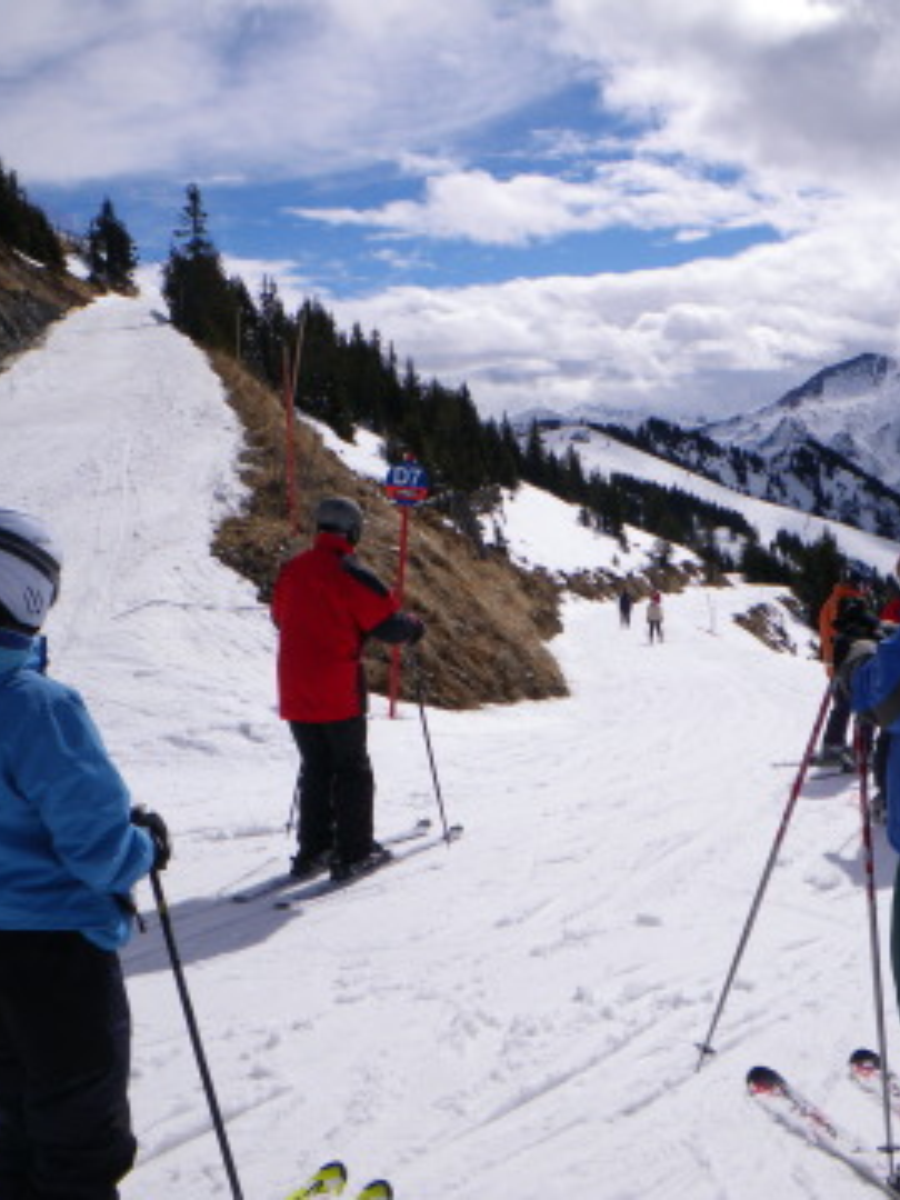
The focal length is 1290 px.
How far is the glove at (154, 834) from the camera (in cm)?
255.0
